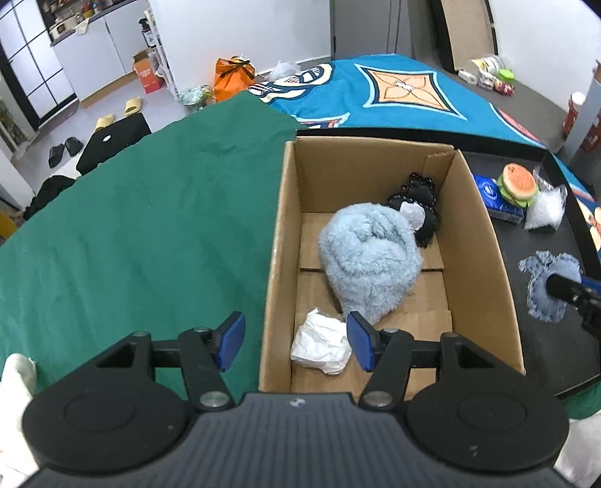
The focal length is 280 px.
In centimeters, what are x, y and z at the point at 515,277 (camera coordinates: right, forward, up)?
(23.9, 23.4, -2.9)

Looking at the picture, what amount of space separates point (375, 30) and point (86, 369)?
5.061 ft

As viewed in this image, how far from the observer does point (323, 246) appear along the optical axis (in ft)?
0.658

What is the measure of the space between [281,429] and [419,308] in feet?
0.690

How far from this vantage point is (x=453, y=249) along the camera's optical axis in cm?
22.1

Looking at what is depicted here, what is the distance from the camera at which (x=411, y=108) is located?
1.320 feet

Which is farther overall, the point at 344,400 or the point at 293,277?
the point at 293,277

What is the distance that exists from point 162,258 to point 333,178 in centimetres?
20.8

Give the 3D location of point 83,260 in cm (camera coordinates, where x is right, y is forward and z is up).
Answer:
(-29.6, 30.7, -1.4)

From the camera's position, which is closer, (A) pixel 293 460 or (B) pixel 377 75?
(A) pixel 293 460

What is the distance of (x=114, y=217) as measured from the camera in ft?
1.109

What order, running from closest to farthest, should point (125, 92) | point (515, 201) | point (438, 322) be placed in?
1. point (438, 322)
2. point (515, 201)
3. point (125, 92)

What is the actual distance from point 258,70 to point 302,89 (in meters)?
1.116

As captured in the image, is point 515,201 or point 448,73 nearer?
point 515,201

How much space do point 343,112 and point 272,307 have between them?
1.220 feet

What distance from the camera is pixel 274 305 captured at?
0.490 ft

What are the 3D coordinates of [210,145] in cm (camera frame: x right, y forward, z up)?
(-13.0, 39.1, 15.9)

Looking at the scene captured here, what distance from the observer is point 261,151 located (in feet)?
1.216

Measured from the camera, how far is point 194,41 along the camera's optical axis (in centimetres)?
103.3

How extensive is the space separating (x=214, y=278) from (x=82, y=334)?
0.620ft

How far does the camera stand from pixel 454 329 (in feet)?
0.682

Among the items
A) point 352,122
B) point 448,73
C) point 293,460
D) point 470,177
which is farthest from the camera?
point 448,73

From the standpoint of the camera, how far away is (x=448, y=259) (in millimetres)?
232
